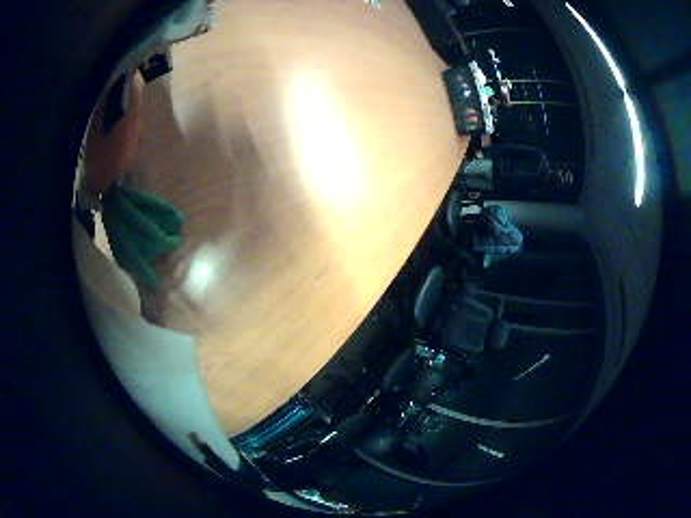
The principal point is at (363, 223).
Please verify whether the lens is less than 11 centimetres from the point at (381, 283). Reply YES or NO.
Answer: NO
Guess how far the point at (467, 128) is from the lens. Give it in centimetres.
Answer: Somewhere near 62 centimetres.
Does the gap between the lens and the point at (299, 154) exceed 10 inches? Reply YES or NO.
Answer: NO
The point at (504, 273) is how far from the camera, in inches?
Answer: Around 80 inches.
